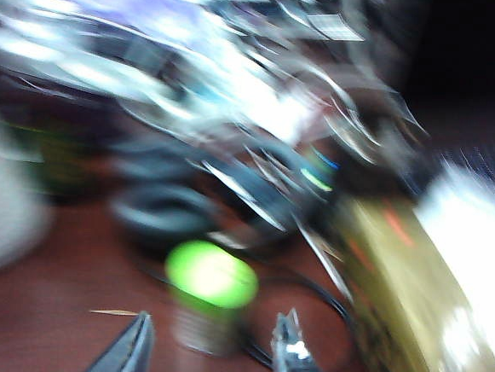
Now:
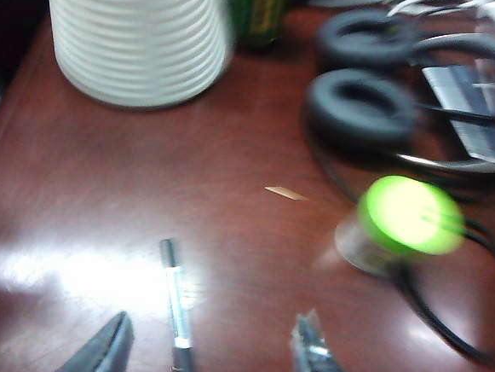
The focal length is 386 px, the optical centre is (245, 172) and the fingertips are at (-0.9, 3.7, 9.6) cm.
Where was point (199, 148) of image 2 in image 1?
[31, 301]
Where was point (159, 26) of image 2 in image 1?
out of view
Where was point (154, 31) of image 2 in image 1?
out of view
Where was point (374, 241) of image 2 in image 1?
[206, 315]
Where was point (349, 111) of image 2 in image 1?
[156, 216]
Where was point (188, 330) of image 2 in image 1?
out of view
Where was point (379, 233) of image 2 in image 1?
[202, 303]
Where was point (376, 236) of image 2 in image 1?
[203, 309]
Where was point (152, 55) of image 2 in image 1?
out of view
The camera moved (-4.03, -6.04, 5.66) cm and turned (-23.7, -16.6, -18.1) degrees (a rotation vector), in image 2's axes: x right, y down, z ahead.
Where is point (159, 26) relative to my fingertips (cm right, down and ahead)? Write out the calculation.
Same point in image 1: out of view, so can't triangulate
Estimated depth ≈ 30.4 cm
Right of the camera = (x - centre x) × depth / focal length = (159 - 245) × 30.4 / 386 = -6.8 cm
Down from the camera = (y - centre y) × depth / focal length = (26 - 172) × 30.4 / 386 = -11.5 cm
Offset = (right, down, depth) - fingertips = (-6.8, -11.5, 30.4) - (-0.9, 3.7, 9.6) = (-5.9, -15.2, 20.8) cm
Between the fingers? no
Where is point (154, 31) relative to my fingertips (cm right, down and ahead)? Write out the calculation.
Same point in image 1: out of view, so can't triangulate
Estimated depth ≈ 30.5 cm
Right of the camera = (x - centre x) × depth / focal length = (154 - 245) × 30.5 / 386 = -7.2 cm
Down from the camera = (y - centre y) × depth / focal length = (31 - 172) × 30.5 / 386 = -11.1 cm
Offset = (right, down, depth) - fingertips = (-7.2, -11.1, 30.5) - (-0.9, 3.7, 9.6) = (-6.3, -14.8, 20.9) cm
Between the fingers? no
